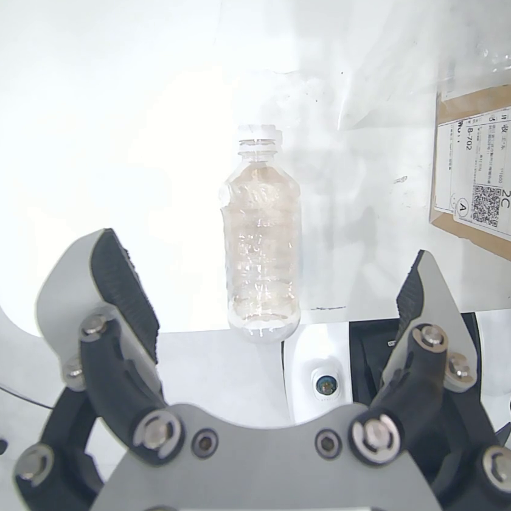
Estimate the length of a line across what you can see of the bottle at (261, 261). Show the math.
Physical size ≈ 18.0 cm
Edge pixels: (261, 125), (261, 341)
Size in pixels = 341 − 125 = 216 px
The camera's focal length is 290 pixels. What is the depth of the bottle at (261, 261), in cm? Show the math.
Depth = focal length × physical size / size in pixels = 290 × 18.0 / 216 = 24.2 cm
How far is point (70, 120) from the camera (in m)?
0.253
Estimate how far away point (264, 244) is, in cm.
24.5
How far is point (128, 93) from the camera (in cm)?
24.7
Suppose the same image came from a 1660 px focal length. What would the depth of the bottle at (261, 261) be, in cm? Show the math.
Depth = focal length × physical size / size in pixels = 1660 × 18.0 / 216 = 138.3 cm
